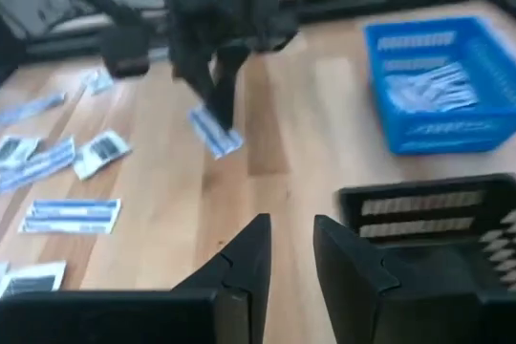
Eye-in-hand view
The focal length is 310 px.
The way the blue basket seen at (414, 47) must go, vertically in the frame, to land at the black basket seen at (474, 214) is down.
Compared with the blue basket seen at (414, 47), the jaws are further to the left in the image.
toward the blue basket seen at (414, 47), the camera-relative depth direction for the black basket seen at (474, 214): farther
